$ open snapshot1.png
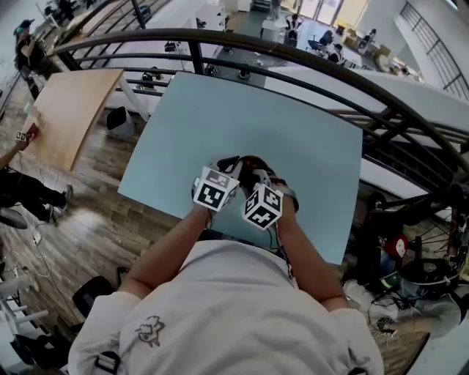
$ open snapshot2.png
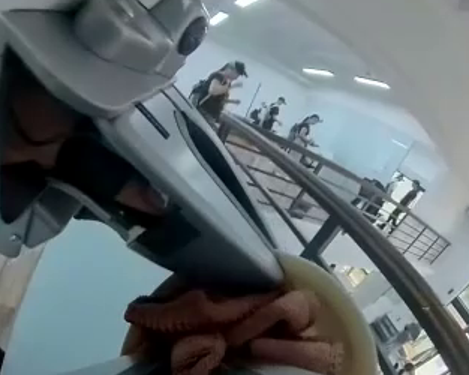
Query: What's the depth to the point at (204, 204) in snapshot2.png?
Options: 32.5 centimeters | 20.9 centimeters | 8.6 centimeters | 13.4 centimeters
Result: 8.6 centimeters
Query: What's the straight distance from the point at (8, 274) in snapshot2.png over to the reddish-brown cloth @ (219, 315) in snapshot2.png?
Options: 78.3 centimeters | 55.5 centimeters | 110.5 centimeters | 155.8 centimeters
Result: 155.8 centimeters
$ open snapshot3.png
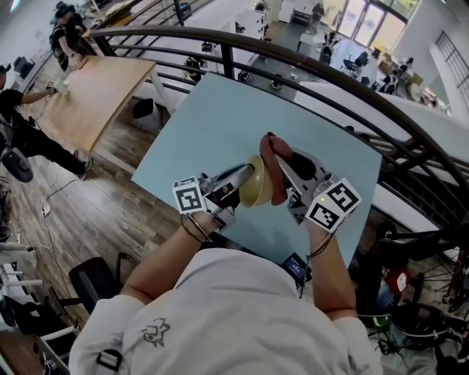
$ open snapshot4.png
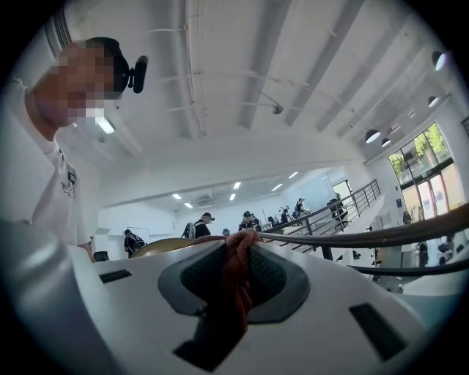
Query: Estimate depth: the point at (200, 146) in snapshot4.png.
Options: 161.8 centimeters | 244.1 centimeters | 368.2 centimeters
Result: 244.1 centimeters
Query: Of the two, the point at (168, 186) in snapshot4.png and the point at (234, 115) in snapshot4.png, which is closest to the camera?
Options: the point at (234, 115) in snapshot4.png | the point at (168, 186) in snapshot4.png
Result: the point at (168, 186) in snapshot4.png
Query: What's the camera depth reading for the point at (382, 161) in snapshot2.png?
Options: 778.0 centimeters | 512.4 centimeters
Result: 512.4 centimeters
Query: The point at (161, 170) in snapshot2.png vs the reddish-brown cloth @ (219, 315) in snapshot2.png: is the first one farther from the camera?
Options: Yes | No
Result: No
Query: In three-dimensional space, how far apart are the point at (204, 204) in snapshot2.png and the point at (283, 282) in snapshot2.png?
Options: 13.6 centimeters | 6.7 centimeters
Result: 6.7 centimeters
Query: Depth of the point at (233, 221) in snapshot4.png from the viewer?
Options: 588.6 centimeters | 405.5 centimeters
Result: 588.6 centimeters
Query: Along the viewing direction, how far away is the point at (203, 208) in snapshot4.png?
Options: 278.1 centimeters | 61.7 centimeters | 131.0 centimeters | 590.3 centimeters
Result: 590.3 centimeters
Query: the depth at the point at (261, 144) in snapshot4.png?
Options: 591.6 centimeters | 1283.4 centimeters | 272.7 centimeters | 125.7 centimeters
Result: 272.7 centimeters
